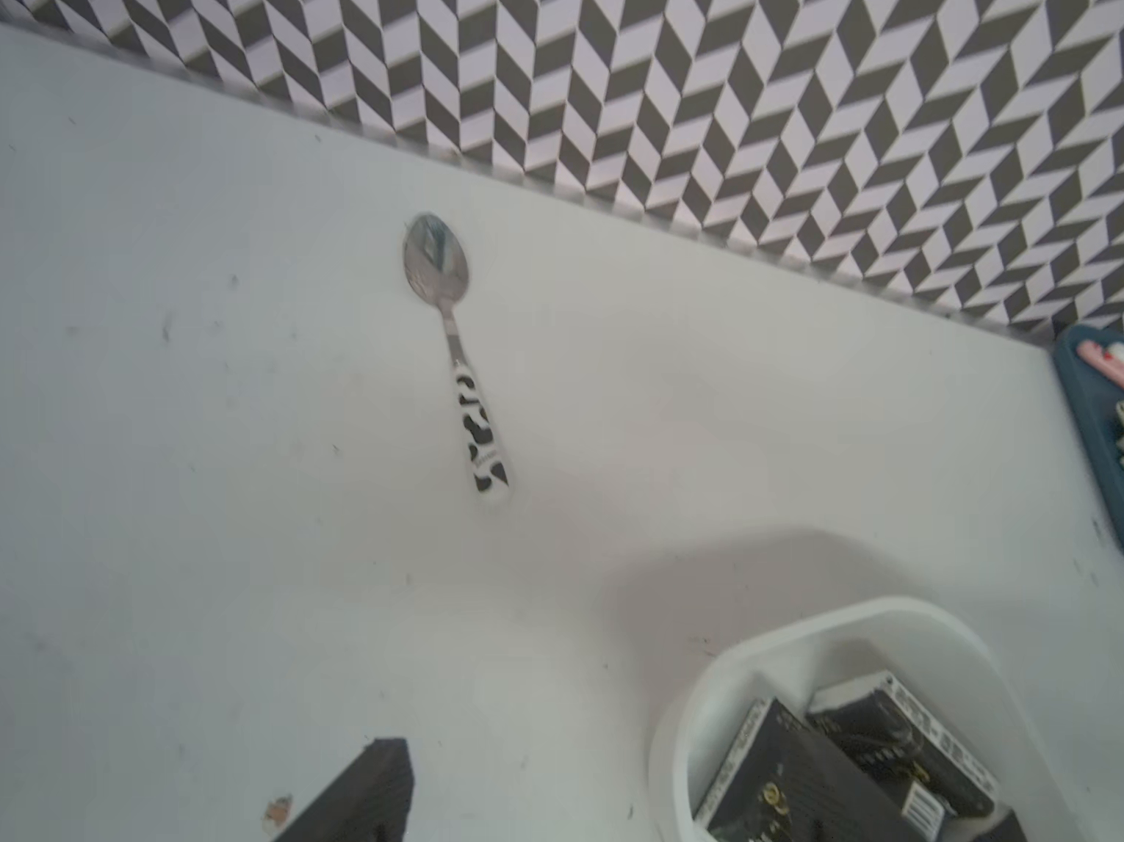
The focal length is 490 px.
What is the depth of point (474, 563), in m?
0.253
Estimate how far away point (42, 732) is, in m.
0.193
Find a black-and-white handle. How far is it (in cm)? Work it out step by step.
Pixel: (480, 430)
Opposite edges: (459, 362), (497, 502)
Size in the image = √((497 - 459)² + (502 - 362)²) = 145 px
Real size ≈ 8.6 cm
Distance = focal length · real size / size in the image = 490 · 8.6 / 145 = 29.1 cm
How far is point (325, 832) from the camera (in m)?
0.065
